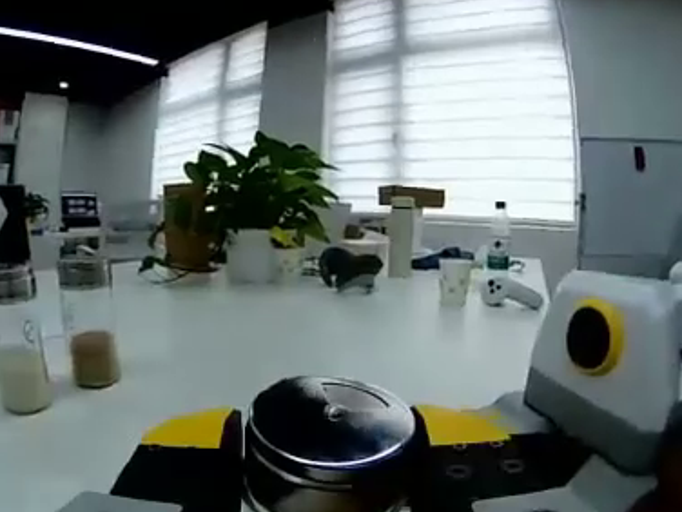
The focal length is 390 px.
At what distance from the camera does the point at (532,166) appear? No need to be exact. 1.9 m
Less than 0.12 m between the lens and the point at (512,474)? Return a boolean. True
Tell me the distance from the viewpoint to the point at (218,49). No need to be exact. 3.2 m
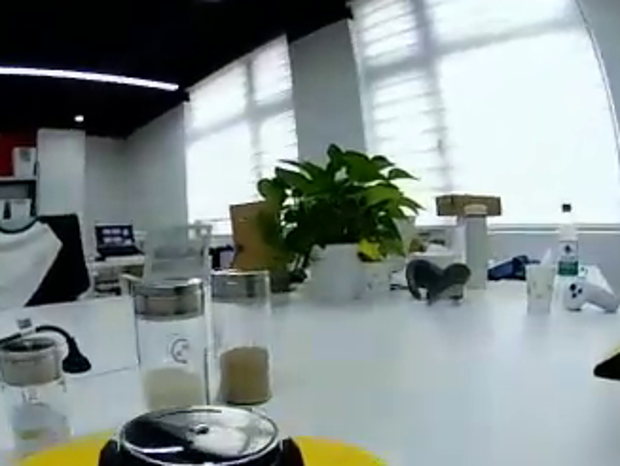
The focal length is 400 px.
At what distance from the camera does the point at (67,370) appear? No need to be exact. 0.4 m
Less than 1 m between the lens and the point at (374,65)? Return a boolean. False
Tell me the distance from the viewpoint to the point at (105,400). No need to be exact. 0.3 m
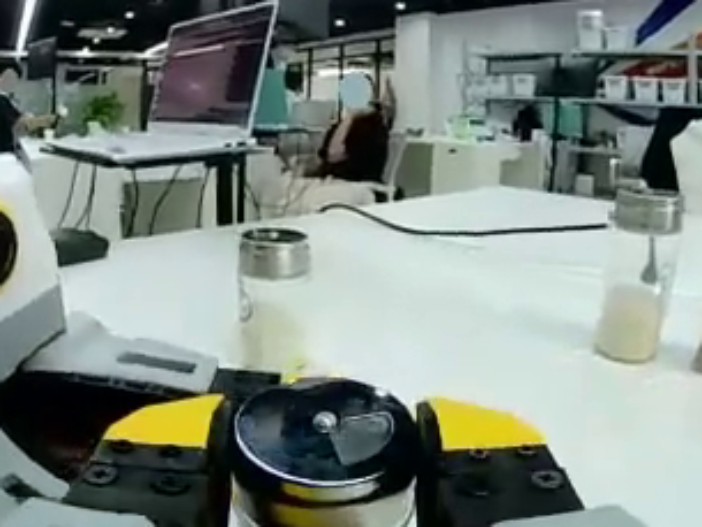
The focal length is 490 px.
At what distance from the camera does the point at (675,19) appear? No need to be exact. 3.9 m
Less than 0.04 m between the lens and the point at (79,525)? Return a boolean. False
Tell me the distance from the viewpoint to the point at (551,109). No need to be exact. 3.6 m
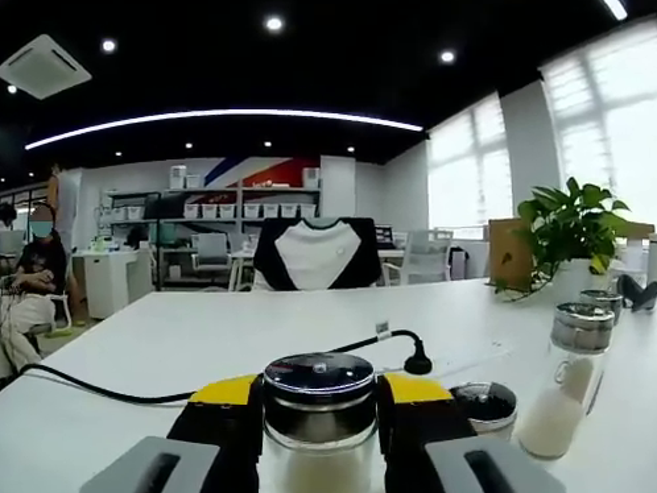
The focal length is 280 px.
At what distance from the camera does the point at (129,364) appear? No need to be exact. 0.3 m
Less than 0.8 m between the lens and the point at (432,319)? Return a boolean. True
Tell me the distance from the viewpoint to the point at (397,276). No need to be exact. 2.4 m
